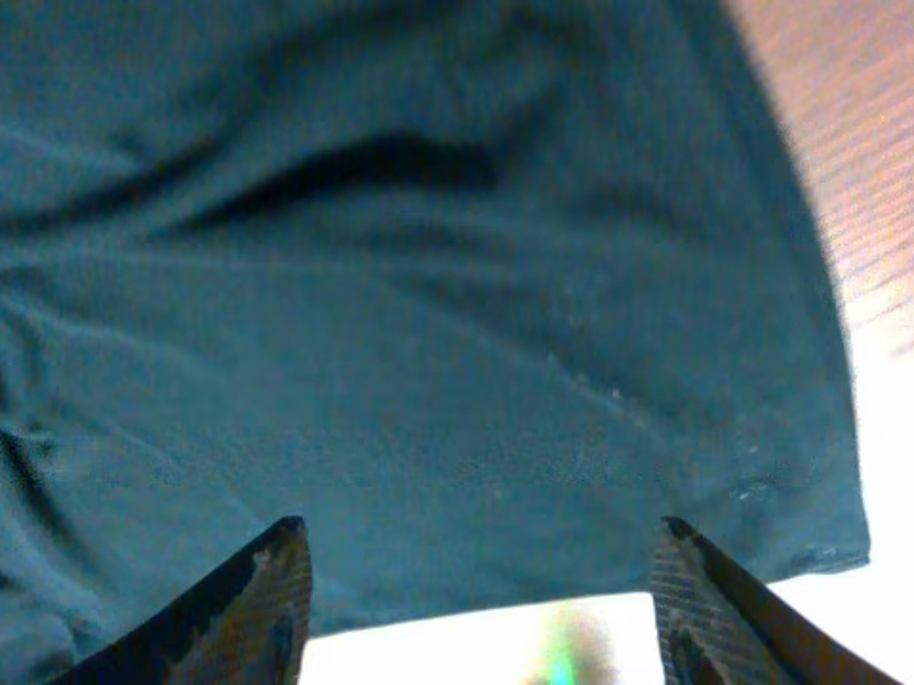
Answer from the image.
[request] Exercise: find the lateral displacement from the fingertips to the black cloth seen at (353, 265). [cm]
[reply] 4.5 centimetres to the left
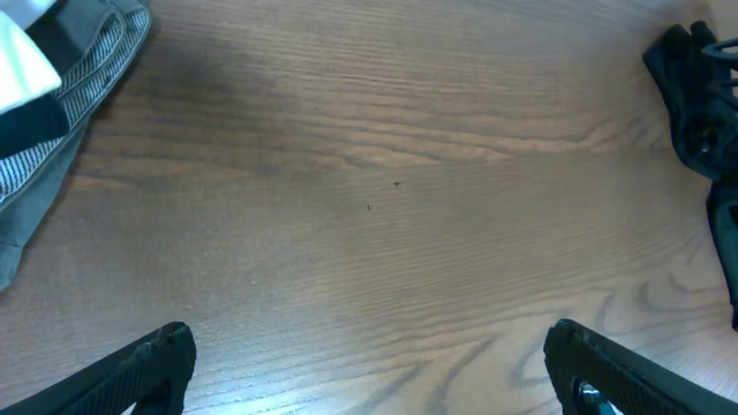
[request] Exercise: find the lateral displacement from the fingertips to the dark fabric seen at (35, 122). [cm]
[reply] 16.2 centimetres to the left
